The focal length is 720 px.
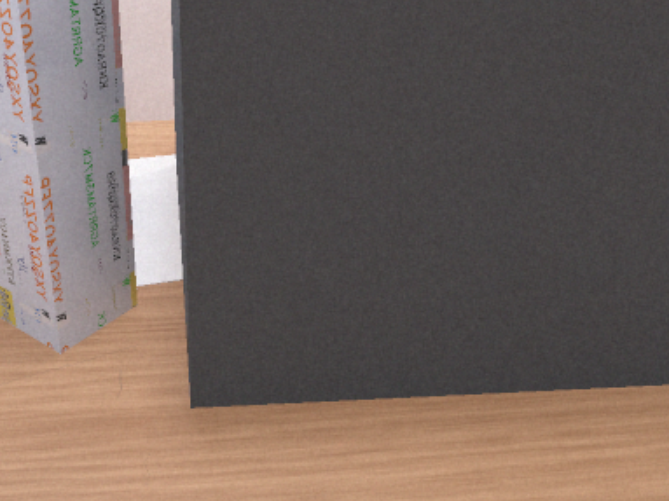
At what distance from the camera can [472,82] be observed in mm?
296

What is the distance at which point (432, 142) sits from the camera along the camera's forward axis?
305 millimetres

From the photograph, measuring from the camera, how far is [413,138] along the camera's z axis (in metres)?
0.302

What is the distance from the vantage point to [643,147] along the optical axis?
12.91 inches

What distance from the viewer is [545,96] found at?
0.306m

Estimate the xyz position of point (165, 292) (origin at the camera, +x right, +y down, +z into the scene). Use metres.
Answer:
(-0.104, 0.026, 0.433)

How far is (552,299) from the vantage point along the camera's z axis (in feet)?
1.179

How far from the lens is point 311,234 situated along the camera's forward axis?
31.5cm

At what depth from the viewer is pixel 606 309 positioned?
0.369 meters

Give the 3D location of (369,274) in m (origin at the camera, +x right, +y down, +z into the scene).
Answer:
(0.014, 0.010, 0.332)

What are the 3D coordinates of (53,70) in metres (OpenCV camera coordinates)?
(-0.128, -0.082, 0.308)

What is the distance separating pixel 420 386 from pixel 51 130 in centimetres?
21.6

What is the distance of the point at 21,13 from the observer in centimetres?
28.3

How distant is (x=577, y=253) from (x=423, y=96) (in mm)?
109
